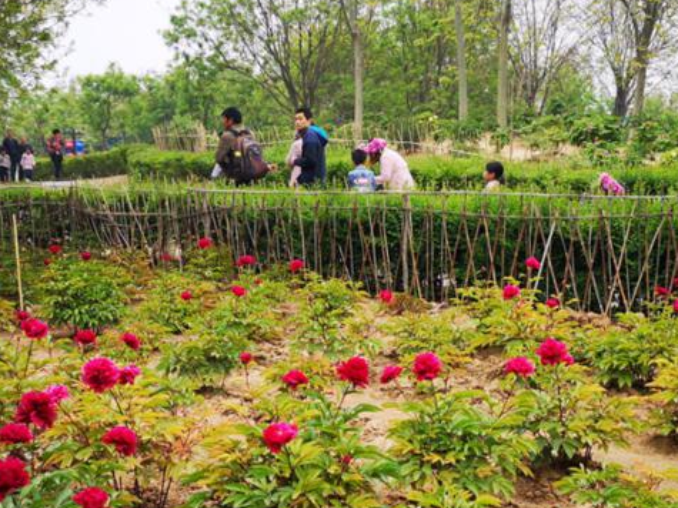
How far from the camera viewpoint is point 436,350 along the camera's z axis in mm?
5586

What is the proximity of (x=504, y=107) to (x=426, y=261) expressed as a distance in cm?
1654

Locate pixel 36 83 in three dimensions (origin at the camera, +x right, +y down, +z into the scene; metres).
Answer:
(-9.82, -5.45, 27.75)

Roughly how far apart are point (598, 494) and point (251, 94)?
144 feet

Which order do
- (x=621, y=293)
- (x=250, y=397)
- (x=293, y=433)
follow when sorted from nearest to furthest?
(x=293, y=433) → (x=250, y=397) → (x=621, y=293)

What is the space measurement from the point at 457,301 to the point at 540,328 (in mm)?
1703

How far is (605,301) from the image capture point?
7743 millimetres

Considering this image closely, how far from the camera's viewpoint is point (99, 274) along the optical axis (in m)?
8.50

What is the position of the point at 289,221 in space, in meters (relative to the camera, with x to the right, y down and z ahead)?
(-0.60, -0.37, 9.99)

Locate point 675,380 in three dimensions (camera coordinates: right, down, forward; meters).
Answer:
(1.85, 0.69, 4.37)

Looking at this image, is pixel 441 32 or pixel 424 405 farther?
pixel 441 32

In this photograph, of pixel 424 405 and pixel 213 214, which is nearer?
pixel 424 405

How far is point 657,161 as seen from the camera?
1542cm

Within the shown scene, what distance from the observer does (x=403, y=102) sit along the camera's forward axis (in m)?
39.9

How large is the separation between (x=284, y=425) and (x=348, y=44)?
1427 inches

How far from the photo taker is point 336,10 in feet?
114

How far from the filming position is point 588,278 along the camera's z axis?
24.9 feet

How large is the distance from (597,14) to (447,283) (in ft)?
94.9

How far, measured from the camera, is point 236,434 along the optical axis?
3.60 metres

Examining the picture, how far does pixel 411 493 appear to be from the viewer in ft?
9.45

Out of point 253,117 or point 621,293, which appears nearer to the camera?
point 621,293

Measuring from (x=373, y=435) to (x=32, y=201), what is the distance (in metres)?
8.60

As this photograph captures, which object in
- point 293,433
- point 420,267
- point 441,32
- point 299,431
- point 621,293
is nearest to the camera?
point 293,433
